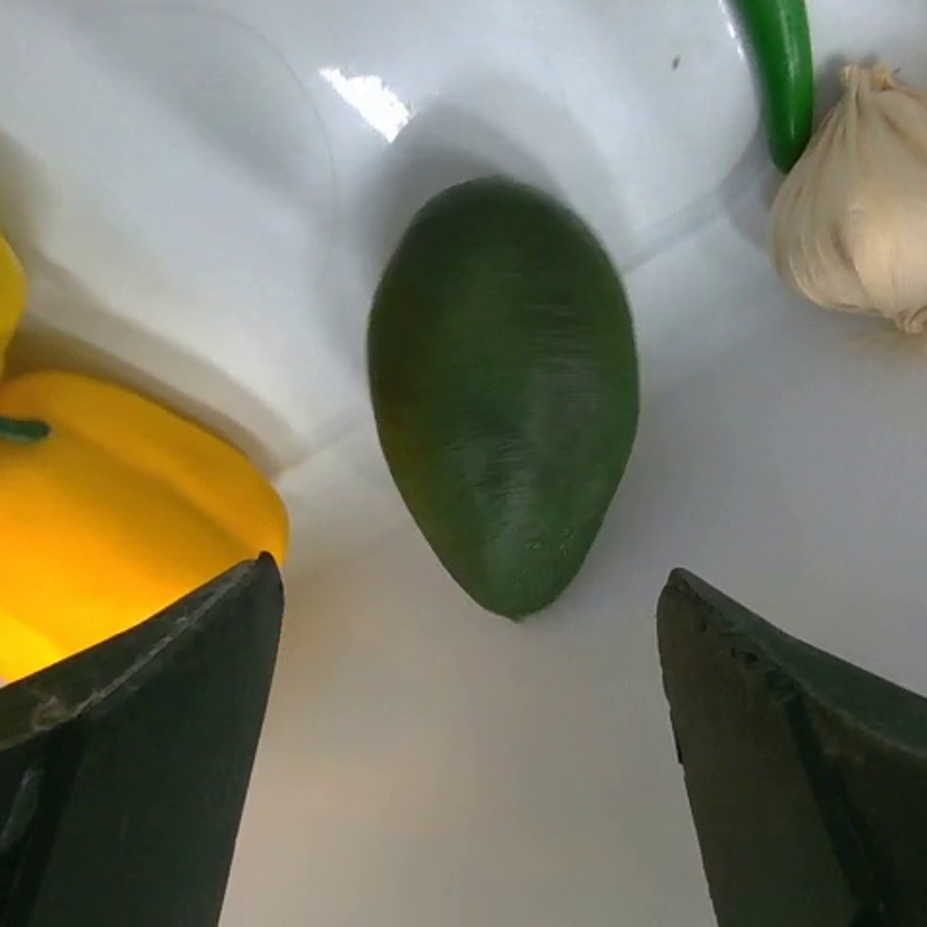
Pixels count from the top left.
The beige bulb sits 0.109 m from the gripper's fingertips.
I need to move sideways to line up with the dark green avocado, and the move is 0.006 m to the right.
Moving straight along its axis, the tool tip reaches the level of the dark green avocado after 0.048 m.
